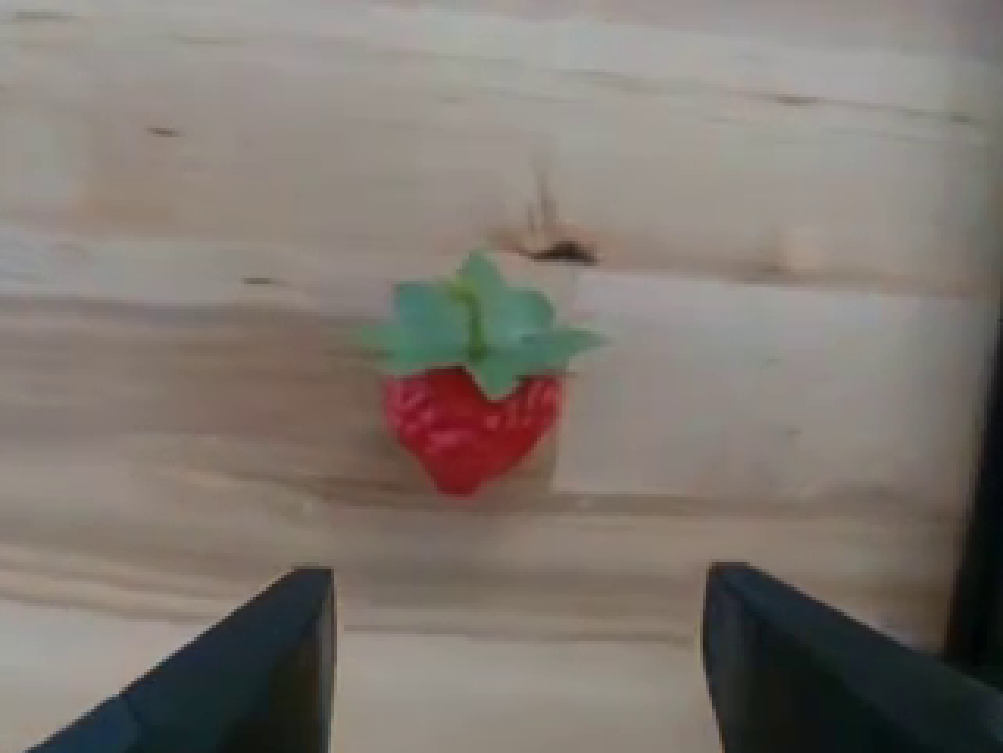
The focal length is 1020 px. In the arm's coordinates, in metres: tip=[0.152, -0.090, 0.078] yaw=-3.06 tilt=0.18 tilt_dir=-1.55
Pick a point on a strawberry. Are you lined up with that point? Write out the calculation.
Strawberry: at (479, 404)
Going straight down, the gripper lands at: (487, 464)
Error right in the picture ≈ -0.002 m
Error up in the picture ≈ 0.012 m
Picture right, in the arm's axes = (cos(yaw), sin(yaw)) = (cos(-3.06), sin(-3.06)) = (-0.997, -0.082)
Picture up, in the arm's axes = (-sin(yaw), cos(yaw)) = (0.082, -0.997)
Move = error right * picture right + error up * picture up = -0.002 * (-0.997, -0.082) + 0.012 * (0.082, -0.997) = (0.003, -0.012) m
Goal = tip + move = (0.152, -0.090) + (0.003, -0.012) = (0.155, -0.102) m
Distance to move = sqrt(0.003^2 + (-0.012)^2) = 0.012 m
Lined up (within 0.02 m)? 0.012 < 0.02, so yes
